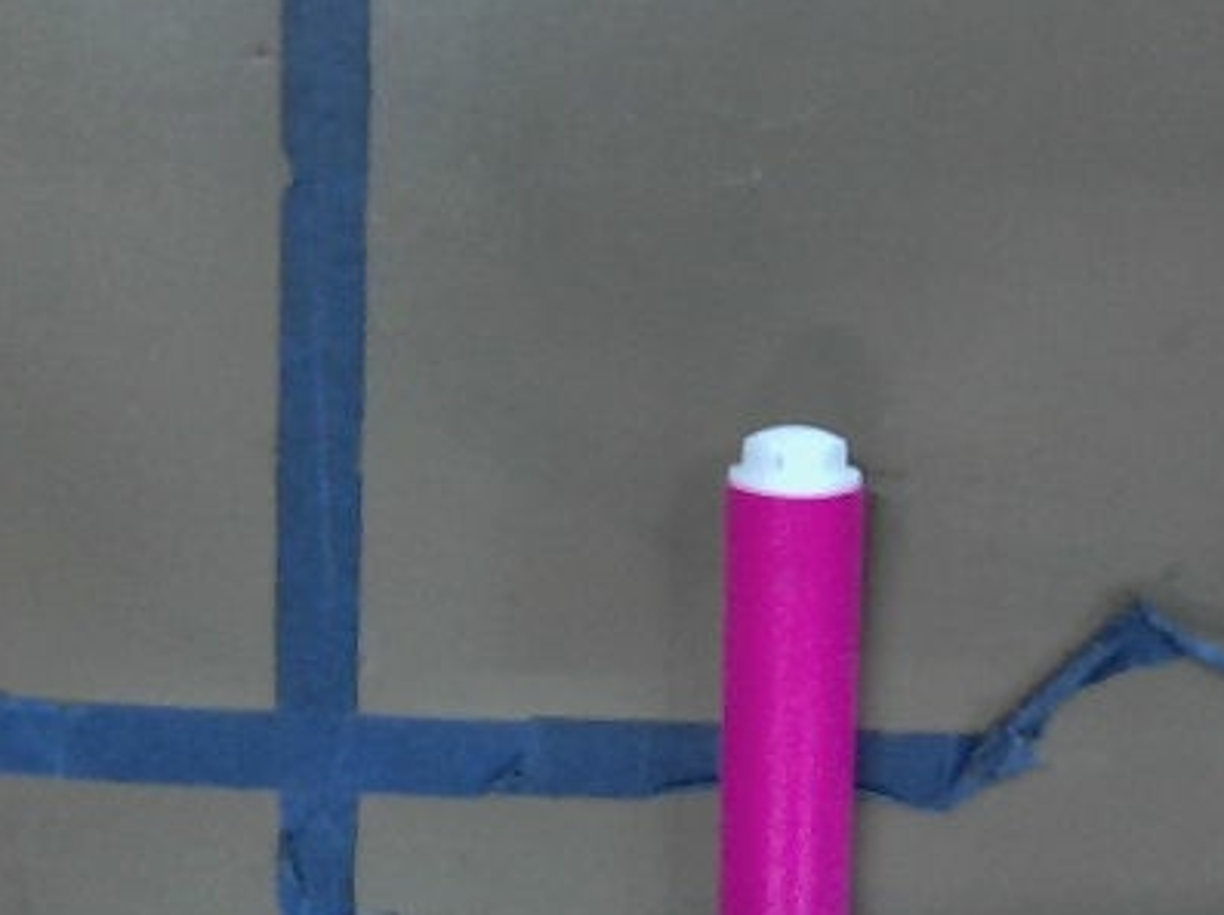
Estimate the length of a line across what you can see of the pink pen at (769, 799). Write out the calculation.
Physical size ≈ 1.5 cm
Edge pixels: (723, 798), (853, 801)
Apparent size = √((853 - 723)² + (801 - 798)²) = 130 px
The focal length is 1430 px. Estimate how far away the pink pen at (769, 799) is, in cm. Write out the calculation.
Distance = focal length · physical size / apparent size = 1430 · 1.5 / 130 = 16.5 cm
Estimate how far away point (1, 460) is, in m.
0.170
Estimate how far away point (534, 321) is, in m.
0.168
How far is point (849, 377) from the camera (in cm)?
16.9
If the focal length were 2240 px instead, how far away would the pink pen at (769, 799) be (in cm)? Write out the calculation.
Distance = focal length · physical size / apparent size = 2240 · 1.5 / 130 = 25.8 cm
